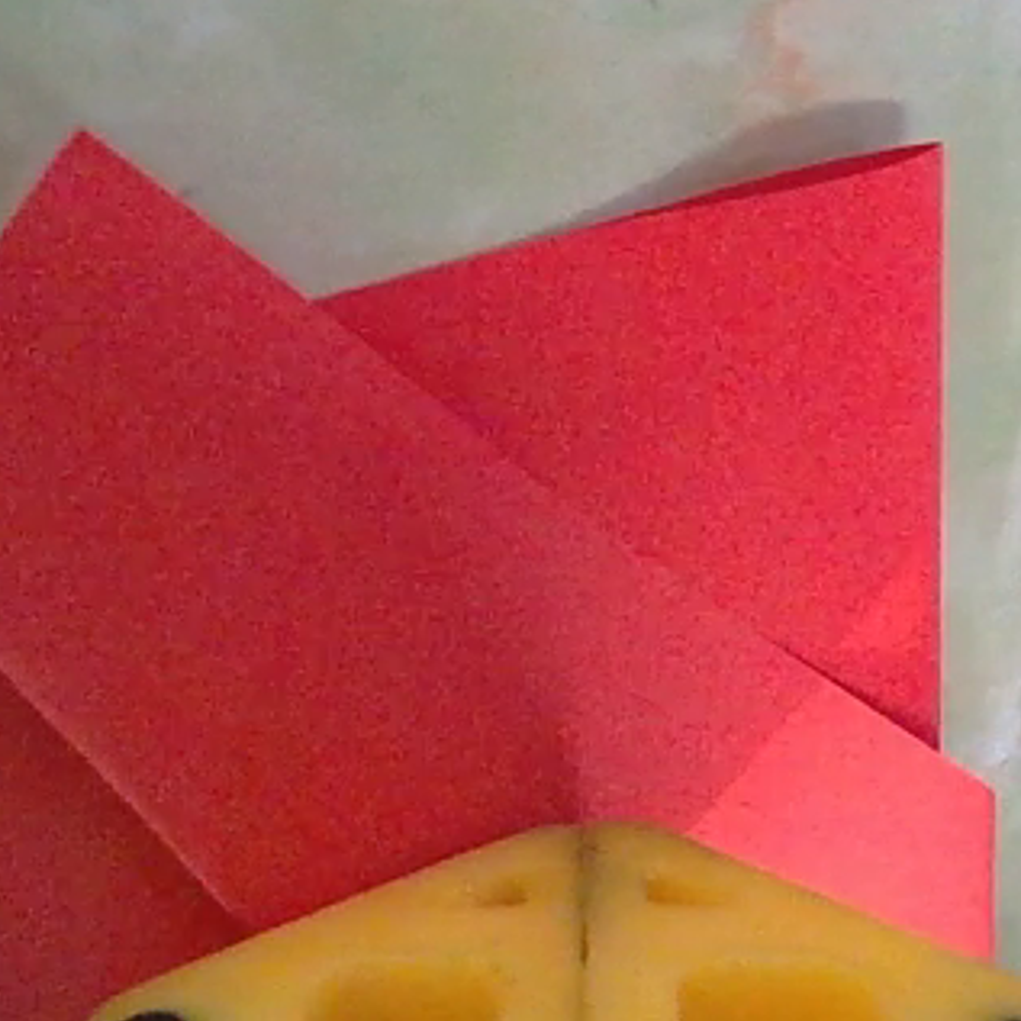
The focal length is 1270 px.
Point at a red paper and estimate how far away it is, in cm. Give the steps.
Pixel: (352, 658)
Edges: (249, 918), (556, 496)
Apparent size = sqrt((556 - 249)**2 + (918 - 496)**2) = 522 px
Physical size ~ 3.2 cm
Depth = focal length * physical size / apparent size = 1270 * 3.2 / 522 = 7.8 cm
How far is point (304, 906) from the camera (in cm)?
7.8
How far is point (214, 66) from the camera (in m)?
0.065
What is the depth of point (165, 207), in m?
0.064
